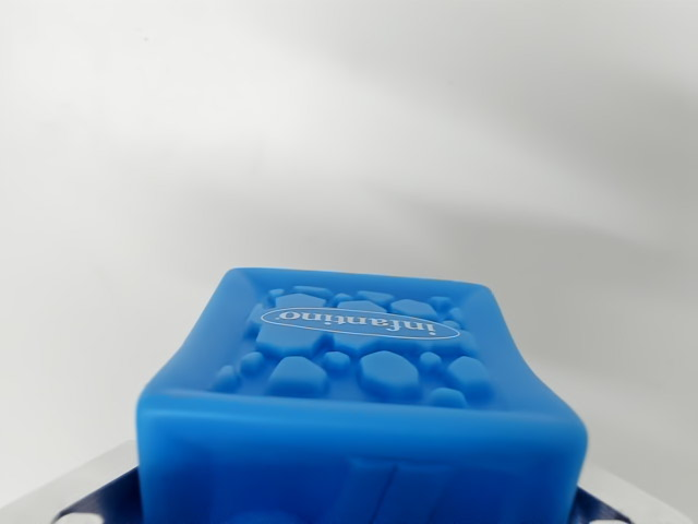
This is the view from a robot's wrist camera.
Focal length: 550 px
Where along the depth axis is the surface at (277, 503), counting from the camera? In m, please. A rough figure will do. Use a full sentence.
The surface at (277, 503) lies at roughly 0.07 meters from the camera.
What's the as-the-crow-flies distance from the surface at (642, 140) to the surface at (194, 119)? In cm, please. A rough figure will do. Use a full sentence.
The surface at (194, 119) lies at a distance from the surface at (642, 140) of about 16 centimeters.
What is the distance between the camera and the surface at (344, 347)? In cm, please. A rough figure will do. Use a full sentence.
From the lens, the surface at (344, 347) is about 8 centimeters away.
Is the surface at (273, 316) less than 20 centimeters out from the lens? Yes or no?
Yes
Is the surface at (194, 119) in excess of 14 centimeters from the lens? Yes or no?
Yes
